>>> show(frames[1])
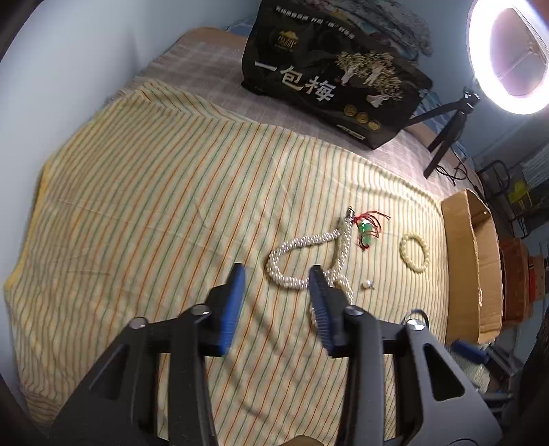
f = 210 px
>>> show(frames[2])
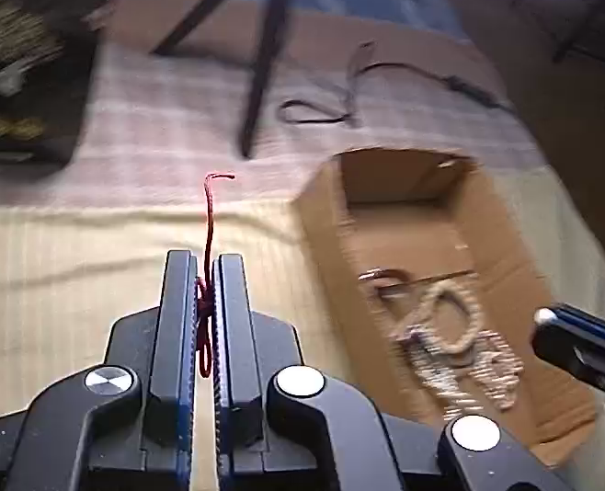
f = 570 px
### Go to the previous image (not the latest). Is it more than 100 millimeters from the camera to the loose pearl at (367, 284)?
Yes.

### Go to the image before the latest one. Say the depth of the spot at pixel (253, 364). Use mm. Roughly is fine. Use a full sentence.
The spot at pixel (253, 364) sits 146 millimeters from the camera.

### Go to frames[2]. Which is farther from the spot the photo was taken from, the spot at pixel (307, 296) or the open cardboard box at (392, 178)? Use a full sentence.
Between the open cardboard box at (392, 178) and the spot at pixel (307, 296), the one that lies farther from the camera is the open cardboard box at (392, 178).

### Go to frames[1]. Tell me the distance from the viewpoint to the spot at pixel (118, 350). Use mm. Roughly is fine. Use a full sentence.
In camera coordinates, the spot at pixel (118, 350) has a depth of 48 millimeters.

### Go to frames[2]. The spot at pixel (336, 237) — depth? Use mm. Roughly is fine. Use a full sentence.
Measured from the camera, the spot at pixel (336, 237) is 374 millimeters away.

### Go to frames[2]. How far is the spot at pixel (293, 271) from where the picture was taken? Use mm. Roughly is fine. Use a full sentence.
The estimated depth of the spot at pixel (293, 271) from the camera is 410 millimeters.

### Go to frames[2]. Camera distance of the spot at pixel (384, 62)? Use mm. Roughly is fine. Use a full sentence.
Looking through the camera, the spot at pixel (384, 62) is about 637 millimeters away.

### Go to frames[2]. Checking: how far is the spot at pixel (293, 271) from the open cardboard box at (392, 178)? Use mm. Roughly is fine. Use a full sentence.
The spot at pixel (293, 271) and the open cardboard box at (392, 178) sit about 121 millimeters from each other.

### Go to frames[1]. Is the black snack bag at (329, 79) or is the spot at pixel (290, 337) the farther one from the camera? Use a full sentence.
Between the black snack bag at (329, 79) and the spot at pixel (290, 337), the greater distance from the camera belongs to the black snack bag at (329, 79).

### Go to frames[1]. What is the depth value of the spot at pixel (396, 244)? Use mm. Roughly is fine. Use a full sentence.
The spot at pixel (396, 244) is at a depth of 236 millimeters.

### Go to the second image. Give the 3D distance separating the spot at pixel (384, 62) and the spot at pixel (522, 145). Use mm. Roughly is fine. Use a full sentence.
Measured point to point, the spot at pixel (384, 62) and the spot at pixel (522, 145) are 208 millimeters apart.

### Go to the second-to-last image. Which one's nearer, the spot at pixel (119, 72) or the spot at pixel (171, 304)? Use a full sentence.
Weighing the spot at pixel (119, 72) against the spot at pixel (171, 304) for camera distance, the nearer is the spot at pixel (171, 304).

